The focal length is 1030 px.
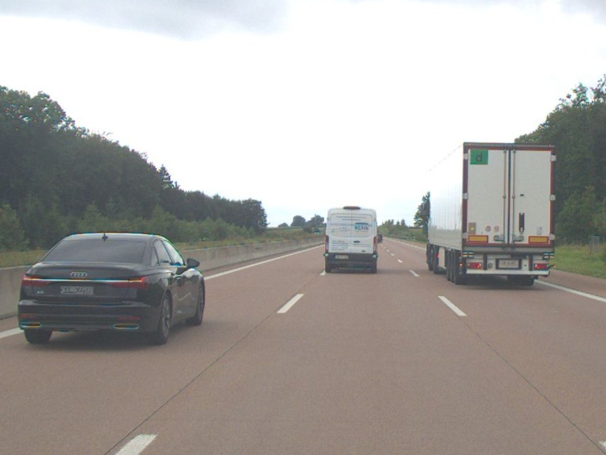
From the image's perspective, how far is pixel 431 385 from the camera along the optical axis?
34.1ft

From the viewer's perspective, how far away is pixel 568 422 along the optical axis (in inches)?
324

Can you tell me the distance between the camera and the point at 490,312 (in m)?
20.1

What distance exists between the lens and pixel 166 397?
385 inches

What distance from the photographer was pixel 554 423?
27.2 feet

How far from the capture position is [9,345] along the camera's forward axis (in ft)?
35.6

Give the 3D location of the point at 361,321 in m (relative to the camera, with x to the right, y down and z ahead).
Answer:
(1.02, 1.57, 18.02)

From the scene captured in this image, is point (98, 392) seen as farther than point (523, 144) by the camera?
No

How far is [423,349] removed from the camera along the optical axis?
13677 mm

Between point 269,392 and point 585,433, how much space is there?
10.8 feet

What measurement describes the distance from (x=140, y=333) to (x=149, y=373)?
4.04ft

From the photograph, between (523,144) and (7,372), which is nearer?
(7,372)

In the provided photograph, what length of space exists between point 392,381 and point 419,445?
10.4ft

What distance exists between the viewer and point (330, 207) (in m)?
37.2

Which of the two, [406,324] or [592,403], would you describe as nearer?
[592,403]

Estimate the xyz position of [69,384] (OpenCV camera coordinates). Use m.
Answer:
(-2.34, 1.50, 10.61)

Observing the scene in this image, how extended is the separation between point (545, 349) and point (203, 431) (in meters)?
6.86

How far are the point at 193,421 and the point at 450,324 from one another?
30.8ft

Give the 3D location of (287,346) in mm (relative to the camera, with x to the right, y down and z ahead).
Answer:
(-201, 1523, 13977)

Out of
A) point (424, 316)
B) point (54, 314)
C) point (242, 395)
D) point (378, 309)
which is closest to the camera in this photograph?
point (242, 395)

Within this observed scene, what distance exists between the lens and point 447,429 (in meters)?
8.12

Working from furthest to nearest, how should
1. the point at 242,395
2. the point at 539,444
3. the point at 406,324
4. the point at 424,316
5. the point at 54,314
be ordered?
the point at 424,316, the point at 406,324, the point at 54,314, the point at 242,395, the point at 539,444

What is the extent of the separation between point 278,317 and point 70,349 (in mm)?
7983
